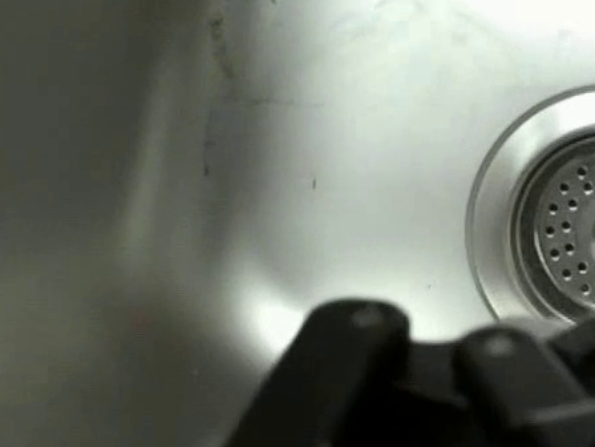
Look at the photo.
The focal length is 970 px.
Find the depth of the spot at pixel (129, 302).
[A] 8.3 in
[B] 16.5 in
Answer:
[B] 16.5 in
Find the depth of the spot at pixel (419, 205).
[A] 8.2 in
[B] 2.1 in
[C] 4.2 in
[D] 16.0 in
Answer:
[D] 16.0 in
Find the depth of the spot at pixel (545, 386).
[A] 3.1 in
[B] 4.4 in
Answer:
[B] 4.4 in
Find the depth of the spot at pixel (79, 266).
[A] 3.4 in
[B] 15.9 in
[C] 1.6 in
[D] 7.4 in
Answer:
[B] 15.9 in
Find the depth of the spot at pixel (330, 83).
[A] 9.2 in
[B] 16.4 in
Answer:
[B] 16.4 in
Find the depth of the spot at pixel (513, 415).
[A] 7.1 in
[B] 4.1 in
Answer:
[B] 4.1 in
